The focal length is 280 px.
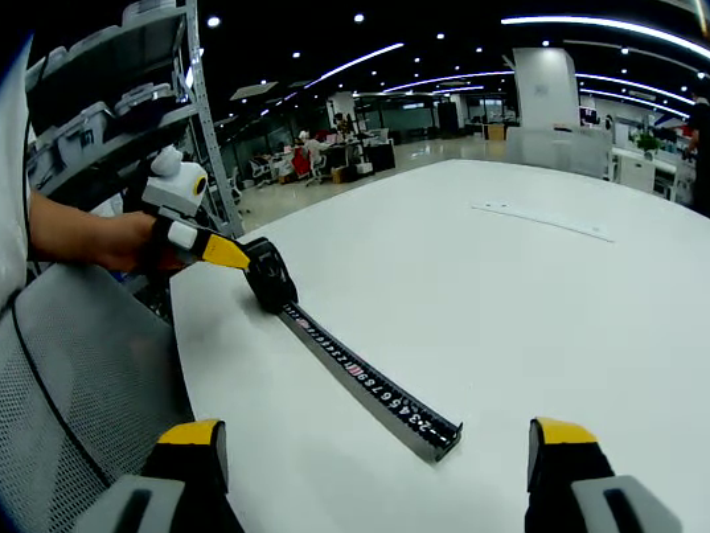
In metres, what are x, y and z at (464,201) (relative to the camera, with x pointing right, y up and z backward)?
(0.241, 0.149, -0.580)

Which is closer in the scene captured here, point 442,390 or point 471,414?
point 471,414

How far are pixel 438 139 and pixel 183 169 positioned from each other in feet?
21.21

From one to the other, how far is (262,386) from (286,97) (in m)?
6.94

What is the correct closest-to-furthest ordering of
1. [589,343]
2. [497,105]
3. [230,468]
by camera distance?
1. [230,468]
2. [589,343]
3. [497,105]

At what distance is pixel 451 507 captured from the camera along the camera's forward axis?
114 mm

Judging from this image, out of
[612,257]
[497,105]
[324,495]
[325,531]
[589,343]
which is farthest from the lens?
[497,105]

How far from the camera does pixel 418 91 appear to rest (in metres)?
5.58

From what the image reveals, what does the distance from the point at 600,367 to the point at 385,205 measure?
1.829 feet

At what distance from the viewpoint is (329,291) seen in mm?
362

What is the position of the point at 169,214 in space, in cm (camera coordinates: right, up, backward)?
(-21.0, 6.3, -26.4)

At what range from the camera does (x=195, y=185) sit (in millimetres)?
299

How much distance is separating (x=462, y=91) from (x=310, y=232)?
22.178ft

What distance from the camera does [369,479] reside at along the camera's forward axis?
0.476 ft

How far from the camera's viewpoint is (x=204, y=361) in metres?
0.29

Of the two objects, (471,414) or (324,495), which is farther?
(471,414)

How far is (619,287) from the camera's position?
0.23 metres

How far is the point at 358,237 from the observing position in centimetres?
50.3

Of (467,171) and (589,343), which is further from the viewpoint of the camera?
(467,171)

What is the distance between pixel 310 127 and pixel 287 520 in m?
6.82

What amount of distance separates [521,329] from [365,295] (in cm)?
18.4

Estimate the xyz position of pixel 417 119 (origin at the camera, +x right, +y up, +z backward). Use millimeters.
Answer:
(1361, 3457, -5781)

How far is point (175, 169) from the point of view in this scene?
0.895 feet
